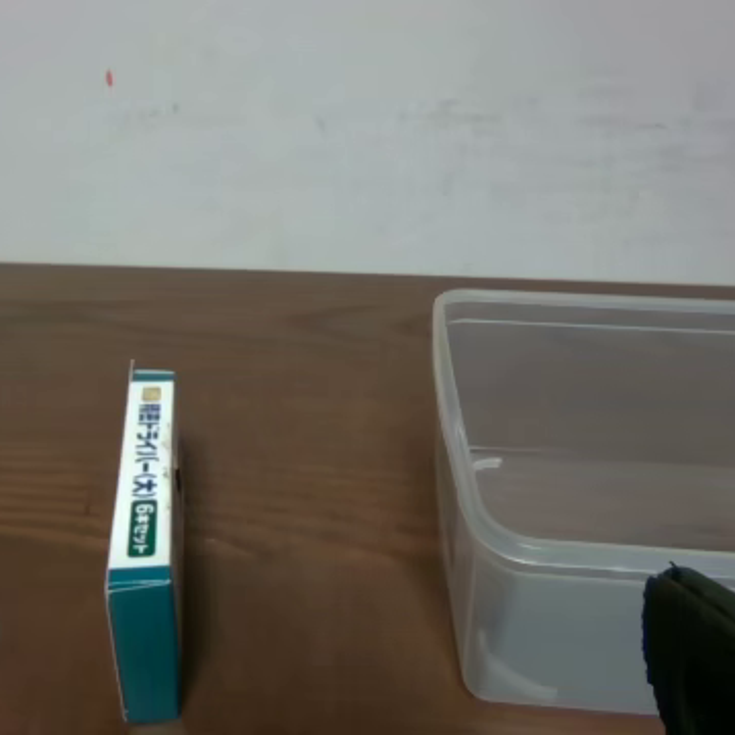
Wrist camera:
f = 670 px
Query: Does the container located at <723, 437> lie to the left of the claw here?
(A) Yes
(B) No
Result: (B)
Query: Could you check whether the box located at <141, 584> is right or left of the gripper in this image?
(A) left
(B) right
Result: (A)
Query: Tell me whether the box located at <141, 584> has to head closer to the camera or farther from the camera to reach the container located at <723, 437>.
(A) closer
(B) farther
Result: (B)
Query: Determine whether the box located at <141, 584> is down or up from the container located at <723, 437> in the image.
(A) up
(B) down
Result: (B)
